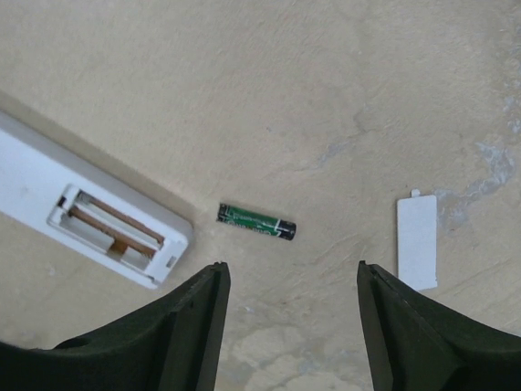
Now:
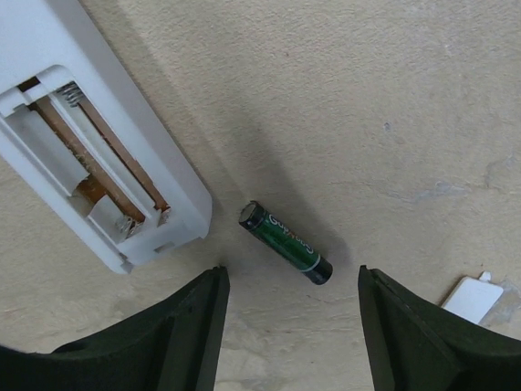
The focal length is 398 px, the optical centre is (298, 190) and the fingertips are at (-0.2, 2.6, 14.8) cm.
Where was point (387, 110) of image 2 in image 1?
[262, 120]
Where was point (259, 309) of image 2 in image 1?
[267, 288]
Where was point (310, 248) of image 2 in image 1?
[273, 223]
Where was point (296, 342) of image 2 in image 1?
[310, 303]
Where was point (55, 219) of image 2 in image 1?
[114, 279]
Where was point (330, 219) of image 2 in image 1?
[273, 204]
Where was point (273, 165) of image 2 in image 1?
[216, 187]
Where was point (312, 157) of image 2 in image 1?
[236, 170]
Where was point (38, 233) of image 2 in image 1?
[109, 292]
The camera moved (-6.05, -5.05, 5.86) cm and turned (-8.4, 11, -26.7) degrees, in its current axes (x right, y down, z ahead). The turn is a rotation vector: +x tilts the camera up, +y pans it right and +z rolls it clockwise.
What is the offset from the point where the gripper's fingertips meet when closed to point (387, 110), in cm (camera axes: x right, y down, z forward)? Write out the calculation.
Match in image 1: (262, 120)
Lens distortion: small
With the camera's turn undone = (262, 120) rotated by (8.4, -11, 26.7) degrees = (235, 29)
Disparity in x = 235 − 387 = -152 px
Pixels from centre = 235 − 298 = -63 px
Depth = (focal length × move right − pixels from centre × move ahead) / disparity = (398 × (-6.05) − (-63) × 5.86) / (-152) = (-2407.9 − (-369.18)) / (-152) = -2038.72 / (-152) = 13.4 cm
Right of the camera = (x − centre x) × depth / focal length = (387 − 298) × 13.4 / 398 = 3.0 cm
Down from the camera = (y − centre y) × depth / focal length = (110 − 190) × 13.4 / 398 = -2.7 cm
Offset = (right, down, depth) − fingertips = (3.0, -2.7, 13.4) − (-0.2, 2.6, 14.8) = (3.2, -5.3, -1.4) cm
Between the fingers? no
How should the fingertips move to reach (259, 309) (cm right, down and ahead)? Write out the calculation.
Match in image 1: (267, 288)
Lens distortion: small
With the camera's turn undone = (267, 288) rotated by (8.4, -11, 26.7) degrees = (163, 190)
Disparity in y = 190 − 309 = -119 px
Pixels from centre = 190 − 190 = 0 px
Depth = (focal length × move down − pixels from centre × move ahead) / disparity = (398 × (-5.05) − 0 × 5.86) / (-119) = (-2009.9 − 0) / (-119) = -2009.9 / (-119) = 16.9 cm
Right of the camera = (x − centre x) × depth / focal length = (259 − 298) × 16.9 / 398 = -1.7 cm
Down from the camera = (y − centre y) × depth / focal length = (309 − 190) × 16.9 / 398 = 5.1 cm
Offset = (right, down, depth) − fingertips = (-1.7, 5.1, 16.9) − (-0.2, 2.6, 14.8) = (-1.5, 2.5, 2.1) cm
Between the fingers? no
